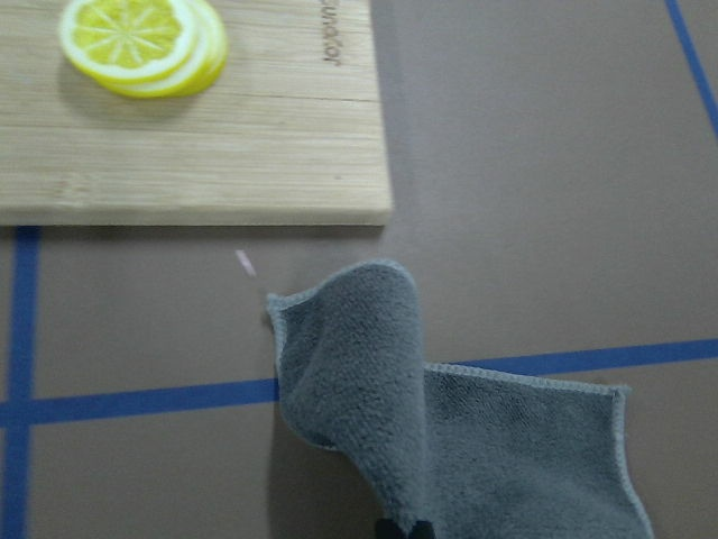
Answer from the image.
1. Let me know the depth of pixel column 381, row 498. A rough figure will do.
approximately 0.16 m
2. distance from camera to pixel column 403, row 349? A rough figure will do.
approximately 0.20 m
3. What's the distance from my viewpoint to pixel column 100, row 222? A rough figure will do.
approximately 0.24 m
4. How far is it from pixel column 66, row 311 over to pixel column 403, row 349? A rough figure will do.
approximately 0.15 m
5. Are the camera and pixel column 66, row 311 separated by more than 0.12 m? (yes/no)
yes
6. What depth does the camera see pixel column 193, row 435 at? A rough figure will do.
approximately 0.22 m
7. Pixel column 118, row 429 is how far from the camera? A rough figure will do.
approximately 0.21 m
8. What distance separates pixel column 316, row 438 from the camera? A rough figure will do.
approximately 0.20 m
